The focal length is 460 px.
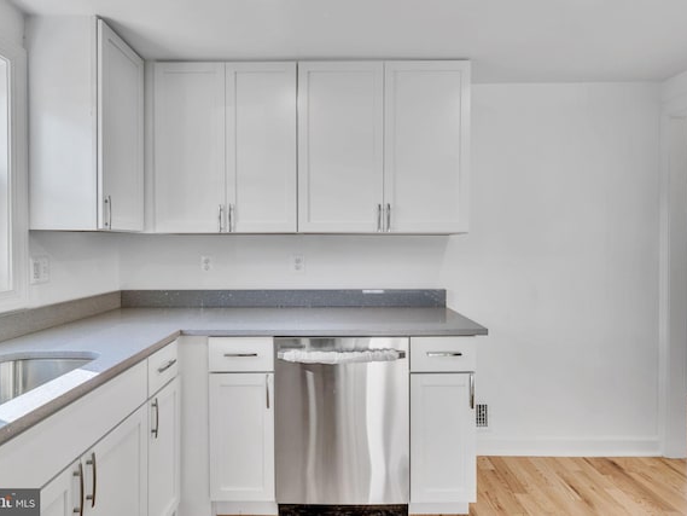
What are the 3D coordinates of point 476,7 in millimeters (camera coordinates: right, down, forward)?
(540, -1016, 1877)

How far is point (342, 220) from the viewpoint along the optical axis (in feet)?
7.80

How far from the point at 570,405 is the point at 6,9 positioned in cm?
341

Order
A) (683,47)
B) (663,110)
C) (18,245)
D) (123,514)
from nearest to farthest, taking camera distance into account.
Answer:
(123,514) < (18,245) < (683,47) < (663,110)

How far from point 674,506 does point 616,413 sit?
614 millimetres

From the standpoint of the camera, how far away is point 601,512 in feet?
7.10

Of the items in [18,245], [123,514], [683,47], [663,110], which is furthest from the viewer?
[663,110]

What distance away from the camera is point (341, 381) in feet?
6.69

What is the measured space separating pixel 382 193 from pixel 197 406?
1351 millimetres

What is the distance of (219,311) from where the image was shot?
2593mm

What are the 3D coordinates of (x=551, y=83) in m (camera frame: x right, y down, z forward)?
(1.23, -1.03, 2.73)

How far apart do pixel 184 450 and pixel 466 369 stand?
133 cm

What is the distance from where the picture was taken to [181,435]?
2.08m

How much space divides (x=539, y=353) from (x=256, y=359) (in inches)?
67.5

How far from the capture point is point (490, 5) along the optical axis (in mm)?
1857

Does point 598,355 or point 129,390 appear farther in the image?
point 598,355

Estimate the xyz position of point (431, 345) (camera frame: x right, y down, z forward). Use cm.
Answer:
(40, 39, 207)

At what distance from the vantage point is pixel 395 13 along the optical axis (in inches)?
75.8

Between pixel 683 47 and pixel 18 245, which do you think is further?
pixel 683 47

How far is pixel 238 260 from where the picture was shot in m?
2.72

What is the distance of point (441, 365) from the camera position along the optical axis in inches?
81.8

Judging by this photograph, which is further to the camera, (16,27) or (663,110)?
(663,110)

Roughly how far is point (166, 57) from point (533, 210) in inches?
86.6
